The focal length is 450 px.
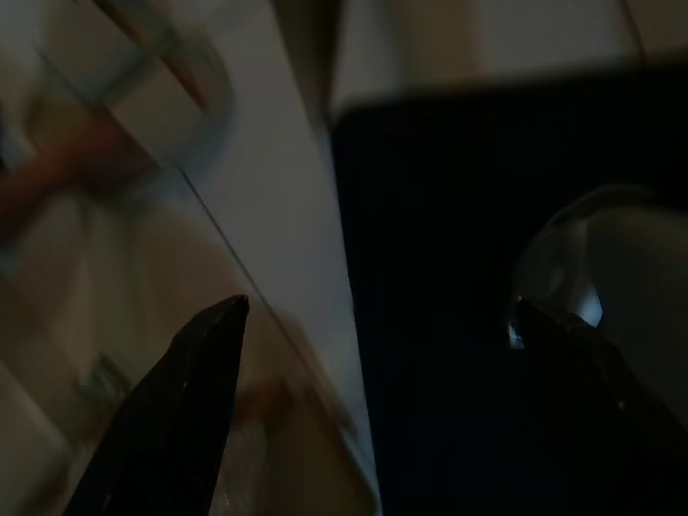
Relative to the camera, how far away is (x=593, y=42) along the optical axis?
0.53 meters

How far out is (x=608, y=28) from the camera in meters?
0.53

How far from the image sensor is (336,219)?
0.65 meters

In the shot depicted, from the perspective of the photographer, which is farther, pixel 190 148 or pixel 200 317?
pixel 190 148

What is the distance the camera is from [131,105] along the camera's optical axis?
22.32 inches

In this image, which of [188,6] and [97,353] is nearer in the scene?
[188,6]

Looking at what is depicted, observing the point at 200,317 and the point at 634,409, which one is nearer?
the point at 634,409

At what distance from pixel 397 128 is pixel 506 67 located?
5.94 inches

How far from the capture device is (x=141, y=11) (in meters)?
0.56

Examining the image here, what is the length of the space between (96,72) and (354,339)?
505mm

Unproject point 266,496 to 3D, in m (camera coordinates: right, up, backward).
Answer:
(-0.093, -0.286, -0.539)

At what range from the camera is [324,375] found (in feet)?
2.44

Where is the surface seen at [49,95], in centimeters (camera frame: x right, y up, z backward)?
(-40.2, 22.2, -61.6)

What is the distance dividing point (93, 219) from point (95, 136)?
173mm

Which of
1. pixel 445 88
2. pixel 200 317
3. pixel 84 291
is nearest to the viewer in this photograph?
pixel 200 317

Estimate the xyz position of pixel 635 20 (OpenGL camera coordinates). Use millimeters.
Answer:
(342, 278, -521)

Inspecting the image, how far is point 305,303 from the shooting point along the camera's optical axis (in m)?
0.71

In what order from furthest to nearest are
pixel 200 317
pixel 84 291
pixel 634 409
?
pixel 84 291 > pixel 200 317 > pixel 634 409

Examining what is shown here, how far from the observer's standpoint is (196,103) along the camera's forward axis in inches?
22.84

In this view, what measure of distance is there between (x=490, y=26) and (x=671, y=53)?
0.21 m

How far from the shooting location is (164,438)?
0.07 metres

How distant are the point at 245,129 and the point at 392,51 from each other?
8.75 inches

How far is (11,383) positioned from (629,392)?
840mm
